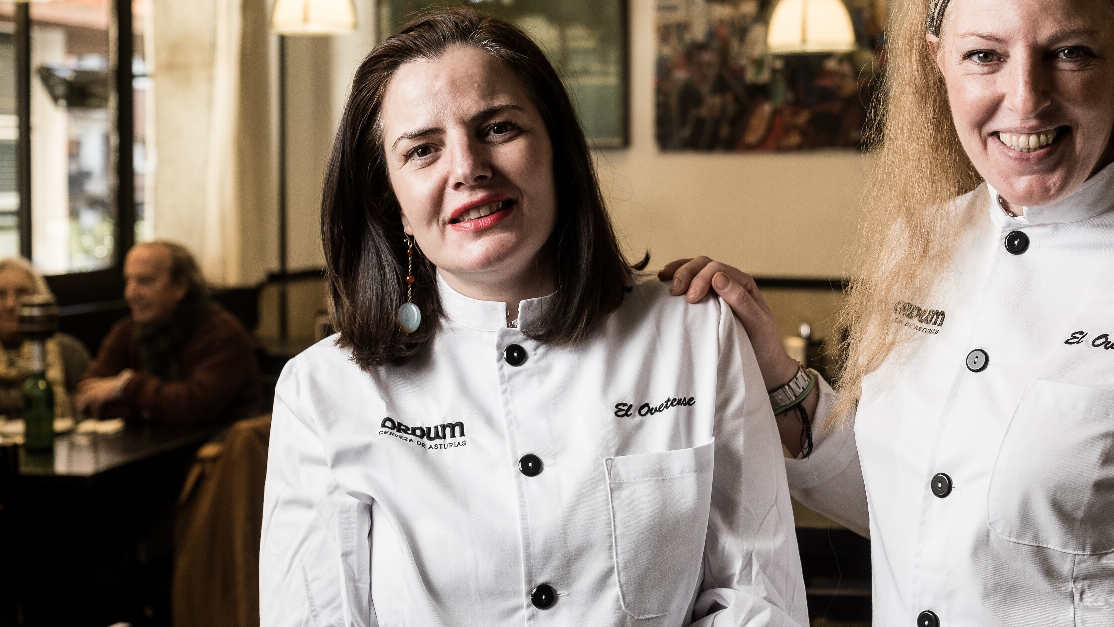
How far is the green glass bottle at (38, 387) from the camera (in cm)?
357.6
